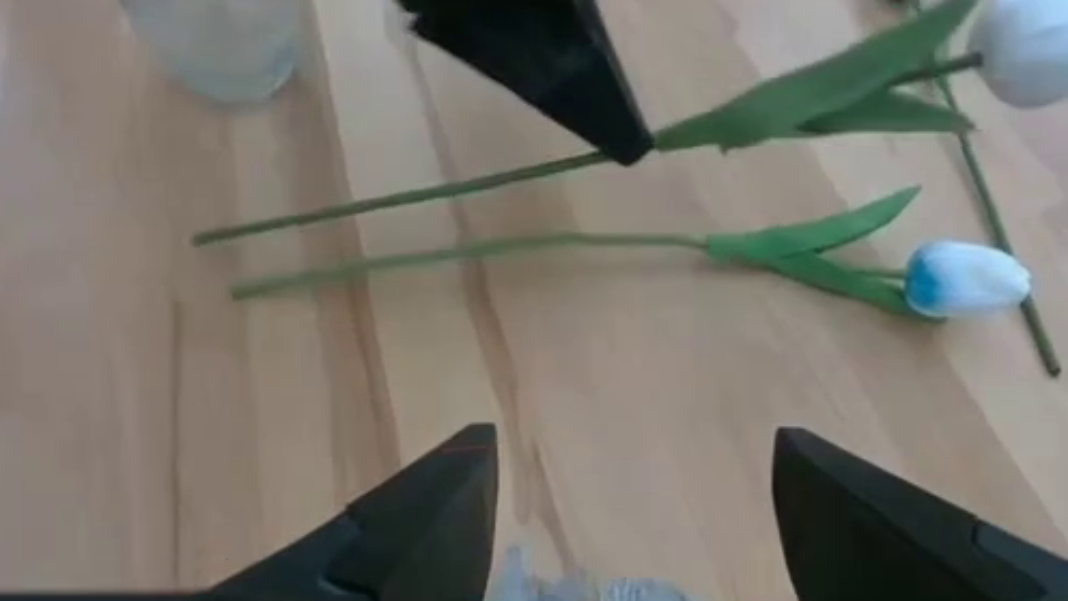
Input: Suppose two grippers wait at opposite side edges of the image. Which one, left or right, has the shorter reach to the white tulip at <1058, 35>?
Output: right
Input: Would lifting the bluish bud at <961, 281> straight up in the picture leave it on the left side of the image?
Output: no
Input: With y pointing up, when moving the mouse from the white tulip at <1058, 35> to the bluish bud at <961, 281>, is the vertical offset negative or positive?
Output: negative
